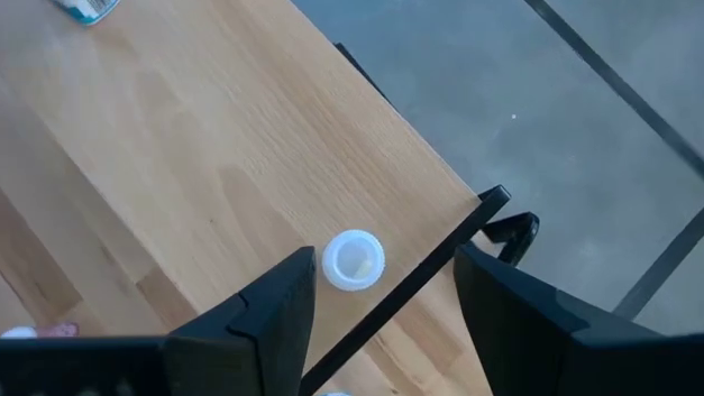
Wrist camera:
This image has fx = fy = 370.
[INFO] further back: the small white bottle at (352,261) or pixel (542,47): pixel (542,47)
